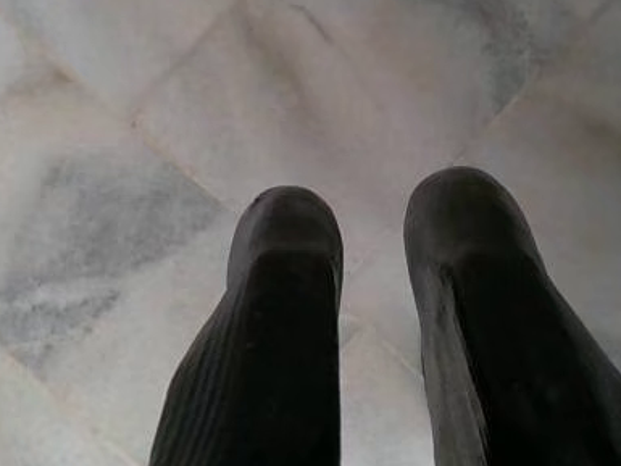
How far apart, point to point, are point column 441, row 63 and point column 42, row 242 (m)? Format: JSON

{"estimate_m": 0.433}

Camera-to-point column 100, row 316 range (m)? Format: JSON

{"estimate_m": 0.651}

Tell me the distance from the camera to point column 63, row 268. Use m. Format: JSON

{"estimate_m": 0.654}

How far apart are point column 612, row 224 and point column 63, row 268 in real space, point to point (m)? Format: JSON

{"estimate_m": 0.539}

Camera-to-point column 441, row 63 range (m)? Format: JSON

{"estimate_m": 0.646}

How far back from the lens is point column 257, row 73 (m)? Format: JSON

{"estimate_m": 0.652}

